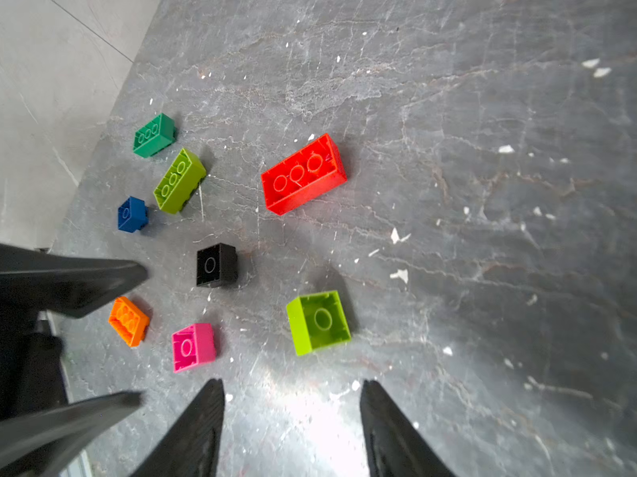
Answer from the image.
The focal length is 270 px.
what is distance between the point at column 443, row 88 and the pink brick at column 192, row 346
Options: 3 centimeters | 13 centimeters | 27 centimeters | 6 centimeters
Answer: 27 centimeters
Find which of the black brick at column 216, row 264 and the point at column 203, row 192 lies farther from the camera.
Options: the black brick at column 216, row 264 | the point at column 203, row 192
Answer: the point at column 203, row 192
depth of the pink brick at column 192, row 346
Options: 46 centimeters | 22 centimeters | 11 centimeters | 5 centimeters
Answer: 22 centimeters
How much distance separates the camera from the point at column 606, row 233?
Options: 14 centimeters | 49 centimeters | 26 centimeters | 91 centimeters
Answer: 14 centimeters
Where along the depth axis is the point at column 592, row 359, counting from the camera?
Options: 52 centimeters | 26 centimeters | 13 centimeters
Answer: 13 centimeters
